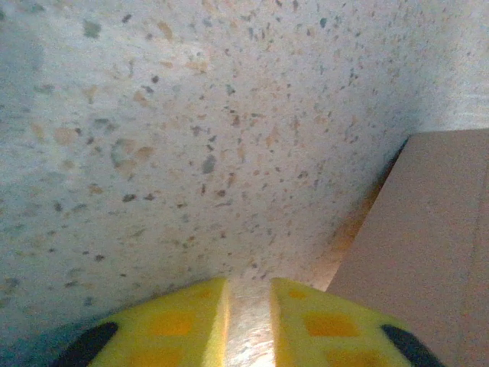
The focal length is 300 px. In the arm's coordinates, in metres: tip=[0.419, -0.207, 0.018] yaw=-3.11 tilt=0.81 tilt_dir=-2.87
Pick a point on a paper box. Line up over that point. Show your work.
Paper box: pixel (428, 238)
Spot straight below the gripper: (233, 283)
Gap right in the picture ≈ 0.065 m
Gap up in the picture ≈ 0.007 m
Picture right, in the arm's axes = (cos(yaw), sin(yaw)) = (cos(-3.11), sin(-3.11)) = (-1.000, -0.032)
Picture up, in the arm's axes = (-sin(yaw), cos(yaw)) = (0.032, -1.000)
Move = gap right × picture right + gap up × picture up = 0.065 × (-1.000, -0.032) + 0.007 × (0.032, -1.000) = (-0.065, -0.009) m
New position = tip + move = (0.419, -0.207) + (-0.065, -0.009) = (0.354, -0.216) m
Length of the move = √((-0.065)² + (-0.009)²) = 0.066 m
Lined up to begin with (within 0.02 m)? 0.066 ≥ 0.02, so no
